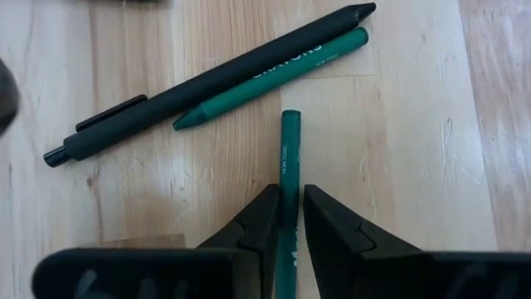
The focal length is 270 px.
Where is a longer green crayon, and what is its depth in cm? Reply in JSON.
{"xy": [325, 53], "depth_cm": 9.4}
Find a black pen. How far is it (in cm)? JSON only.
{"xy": [138, 113], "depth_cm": 9.0}
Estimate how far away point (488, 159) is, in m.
0.10
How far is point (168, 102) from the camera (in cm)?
9.1
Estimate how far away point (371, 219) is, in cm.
10.0
